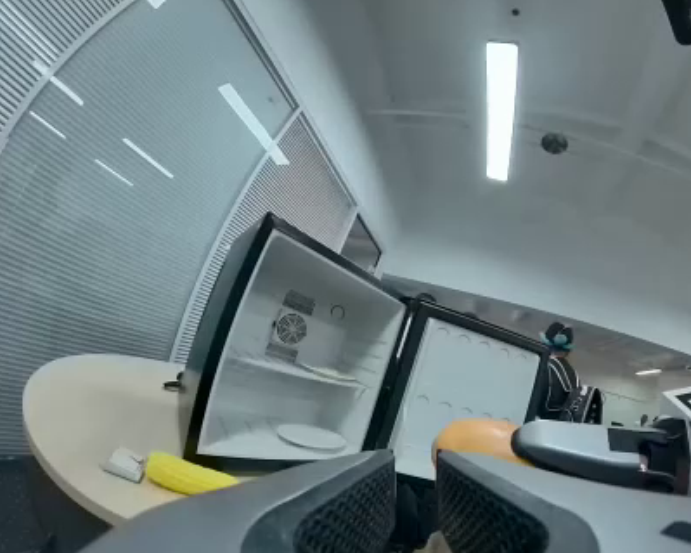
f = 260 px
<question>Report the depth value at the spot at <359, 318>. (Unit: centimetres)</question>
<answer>76.2 centimetres.</answer>
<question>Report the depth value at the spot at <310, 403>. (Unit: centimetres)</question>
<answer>70.9 centimetres.</answer>
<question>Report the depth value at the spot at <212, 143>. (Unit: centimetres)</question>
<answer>133.4 centimetres.</answer>
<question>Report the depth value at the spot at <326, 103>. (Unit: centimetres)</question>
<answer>195.5 centimetres.</answer>
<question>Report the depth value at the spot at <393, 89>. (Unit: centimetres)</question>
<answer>246.4 centimetres.</answer>
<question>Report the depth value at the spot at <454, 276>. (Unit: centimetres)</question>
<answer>288.8 centimetres.</answer>
